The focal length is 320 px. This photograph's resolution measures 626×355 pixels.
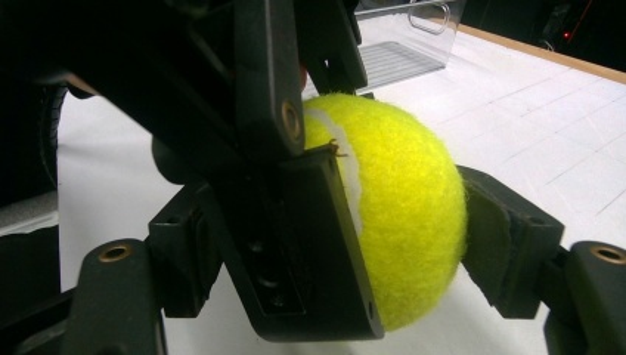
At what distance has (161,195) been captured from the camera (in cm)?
20.0

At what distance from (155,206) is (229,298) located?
81mm

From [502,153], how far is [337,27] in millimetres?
189

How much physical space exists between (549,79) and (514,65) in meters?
0.04

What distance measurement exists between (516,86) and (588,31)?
1.58 metres

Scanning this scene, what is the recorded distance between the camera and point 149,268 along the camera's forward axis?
0.202ft

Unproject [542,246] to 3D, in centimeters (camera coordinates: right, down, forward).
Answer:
(4.3, 1.3, 5.9)

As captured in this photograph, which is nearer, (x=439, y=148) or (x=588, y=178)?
(x=439, y=148)

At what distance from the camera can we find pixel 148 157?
0.23m

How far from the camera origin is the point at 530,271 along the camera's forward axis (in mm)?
61

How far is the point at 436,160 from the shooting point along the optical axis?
0.206ft

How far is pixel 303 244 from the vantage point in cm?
6.5

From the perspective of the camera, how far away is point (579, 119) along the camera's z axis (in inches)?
10.80

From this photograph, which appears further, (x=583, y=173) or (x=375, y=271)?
(x=583, y=173)

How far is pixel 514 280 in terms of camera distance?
0.06 metres

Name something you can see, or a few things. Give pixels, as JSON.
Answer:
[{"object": "clear tray", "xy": [402, 34]}]

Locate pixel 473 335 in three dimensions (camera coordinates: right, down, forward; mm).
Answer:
(69, 68, 137)

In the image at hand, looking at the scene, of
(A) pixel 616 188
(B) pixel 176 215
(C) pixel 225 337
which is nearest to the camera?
(B) pixel 176 215
